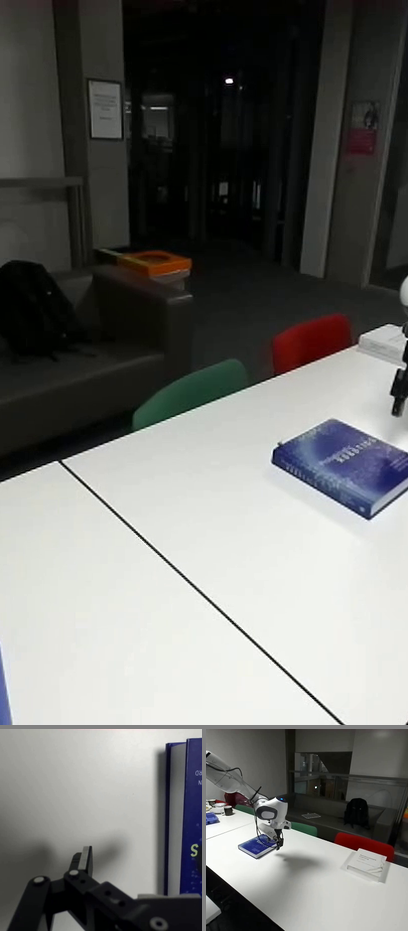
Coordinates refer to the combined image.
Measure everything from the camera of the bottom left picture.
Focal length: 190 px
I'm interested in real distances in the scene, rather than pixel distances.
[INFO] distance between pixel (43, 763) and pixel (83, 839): 9.2 cm
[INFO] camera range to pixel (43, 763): 19.8 cm
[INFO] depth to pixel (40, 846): 21.8 cm
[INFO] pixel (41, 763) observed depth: 19.7 cm
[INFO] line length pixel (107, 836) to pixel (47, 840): 6.9 cm
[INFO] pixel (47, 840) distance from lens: 21.9 cm
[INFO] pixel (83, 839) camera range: 22.7 cm
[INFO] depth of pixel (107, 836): 23.2 cm
